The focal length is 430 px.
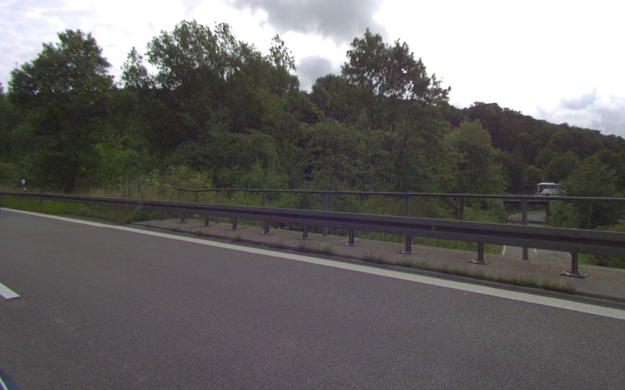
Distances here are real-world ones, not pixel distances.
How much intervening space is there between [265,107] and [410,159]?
553 inches

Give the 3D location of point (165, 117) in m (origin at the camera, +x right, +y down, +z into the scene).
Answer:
(-13.16, -6.82, 38.97)

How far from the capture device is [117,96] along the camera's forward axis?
33.2 meters

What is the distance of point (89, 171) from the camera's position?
37.4 meters

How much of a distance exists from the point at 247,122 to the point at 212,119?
5379 mm

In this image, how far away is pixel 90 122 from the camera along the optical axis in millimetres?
34349

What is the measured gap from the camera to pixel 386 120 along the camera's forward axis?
119 feet

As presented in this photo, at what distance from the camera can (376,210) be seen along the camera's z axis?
24590mm

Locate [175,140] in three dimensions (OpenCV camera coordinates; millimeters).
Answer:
(-11937, -4694, 38043)

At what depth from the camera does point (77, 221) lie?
16.5m

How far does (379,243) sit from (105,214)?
10.2 meters

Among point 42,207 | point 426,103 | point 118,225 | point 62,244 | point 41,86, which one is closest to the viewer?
point 62,244

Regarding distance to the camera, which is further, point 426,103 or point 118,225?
point 426,103

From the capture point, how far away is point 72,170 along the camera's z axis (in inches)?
1232

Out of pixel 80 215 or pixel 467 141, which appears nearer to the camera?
pixel 80 215

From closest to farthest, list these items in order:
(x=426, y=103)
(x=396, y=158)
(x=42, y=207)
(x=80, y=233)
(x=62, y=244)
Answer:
(x=62, y=244)
(x=80, y=233)
(x=42, y=207)
(x=426, y=103)
(x=396, y=158)

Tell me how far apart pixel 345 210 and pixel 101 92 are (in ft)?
64.5

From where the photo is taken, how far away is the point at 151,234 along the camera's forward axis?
11.9 metres

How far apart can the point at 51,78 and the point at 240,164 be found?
15547mm

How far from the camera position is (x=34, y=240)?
1145 centimetres

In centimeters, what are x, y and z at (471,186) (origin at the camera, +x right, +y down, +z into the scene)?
(1799, -89, 4726)

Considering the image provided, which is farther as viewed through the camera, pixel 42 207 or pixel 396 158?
pixel 396 158

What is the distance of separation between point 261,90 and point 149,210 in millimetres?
29145
